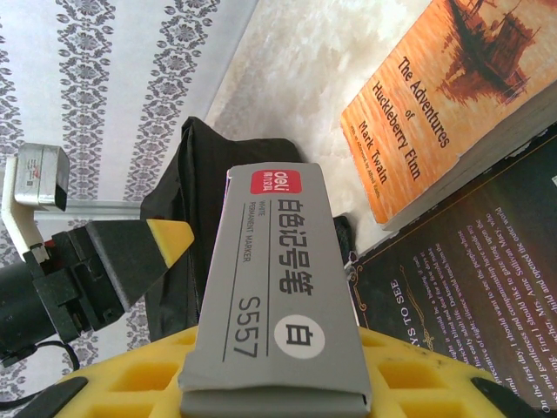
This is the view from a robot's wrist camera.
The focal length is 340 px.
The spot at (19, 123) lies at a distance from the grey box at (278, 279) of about 741 mm.
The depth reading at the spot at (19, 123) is 618 mm.
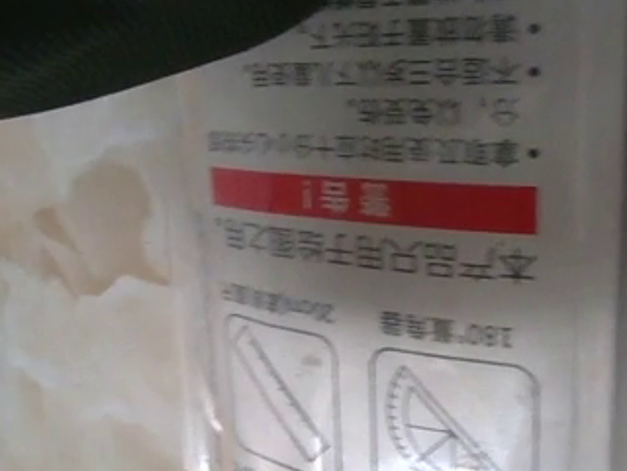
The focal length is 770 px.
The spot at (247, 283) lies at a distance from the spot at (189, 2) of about 52 mm.
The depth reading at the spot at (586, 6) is 87 mm.
